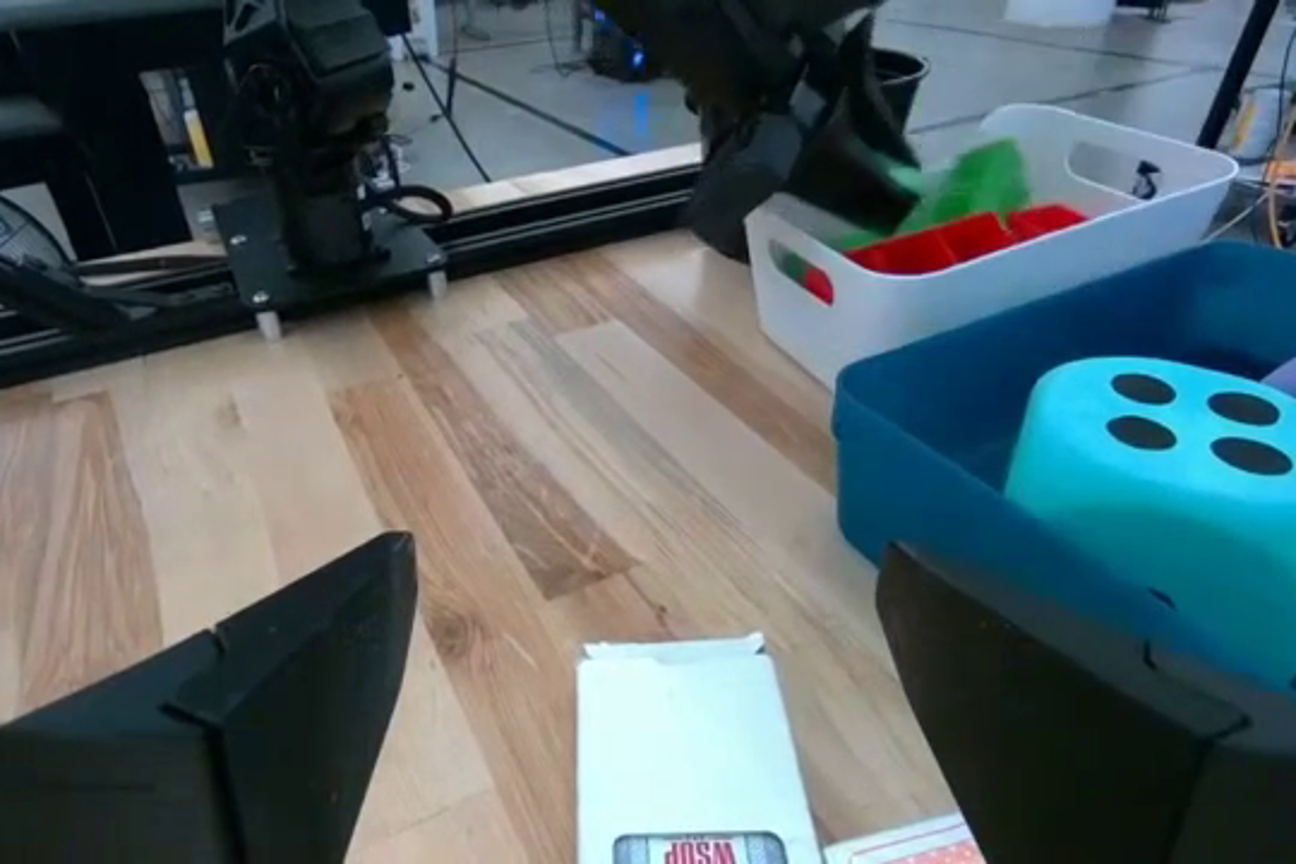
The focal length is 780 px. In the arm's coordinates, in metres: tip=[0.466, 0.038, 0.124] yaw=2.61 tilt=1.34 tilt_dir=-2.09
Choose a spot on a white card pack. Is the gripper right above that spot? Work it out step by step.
White card pack: pixel (694, 750)
Where the gripper would land: below the picture
Error right in the picture ≈ 0.014 m
Error up in the picture ≈ 0.051 m
Picture right, in the arm's axes = (cos(yaw), sin(yaw)) = (cos(2.61), sin(2.61)) = (-0.862, 0.507)
Picture up, in the arm's axes = (-sin(yaw), cos(yaw)) = (-0.507, -0.862)
Move = error right × picture right + error up × picture up = 0.014 × (-0.862, 0.507) + 0.051 × (-0.507, -0.862) = (-0.038, -0.037) m
New position = tip + move = (0.466, 0.038) + (-0.038, -0.037) = (0.428, 0.001) m
Length of the move = √((-0.038)² + (-0.037)²) = 0.053 m
Lined up (within 0.02 m)? 0.053 ≥ 0.02, so no
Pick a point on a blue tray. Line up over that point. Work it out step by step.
Blue tray: pixel (937, 457)
Where the gripper would land: below the picture
Error right in the picture ≈ 0.097 m
Error up in the picture ≈ 0.116 m
Picture right, in the arm's axes = (cos(yaw), sin(yaw)) = (cos(2.61), sin(2.61)) = (-0.862, 0.507)
Picture up, in the arm's axes = (-sin(yaw), cos(yaw)) = (-0.507, -0.862)
Move = error right × picture right + error up × picture up = 0.097 × (-0.862, 0.507) + 0.116 × (-0.507, -0.862) = (-0.142, -0.051) m
New position = tip + move = (0.466, 0.038) + (-0.142, -0.051) = (0.324, -0.013) m
Length of the move = √((-0.142)² + (-0.051)²) = 0.151 m
Already lined up (within 0.02 m)? 0.151 ≥ 0.02, so no
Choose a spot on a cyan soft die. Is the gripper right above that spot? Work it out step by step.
Cyan soft die: pixel (1165, 519)
Where the gripper would land: below the picture
Error right in the picture ≈ 0.141 m
Error up in the picture ≈ 0.077 m
Picture right, in the arm's axes = (cos(yaw), sin(yaw)) = (cos(2.61), sin(2.61)) = (-0.862, 0.507)
Picture up, in the arm's axes = (-sin(yaw), cos(yaw)) = (-0.507, -0.862)
Move = error right × picture right + error up × picture up = 0.141 × (-0.862, 0.507) + 0.077 × (-0.507, -0.862) = (-0.161, 0.005) m
New position = tip + move = (0.466, 0.038) + (-0.161, 0.005) = (0.305, 0.043) m
Length of the move = √((-0.161)² + 0.005²) = 0.161 m
Lined up (within 0.02 m)? 0.161 ≥ 0.02, so no
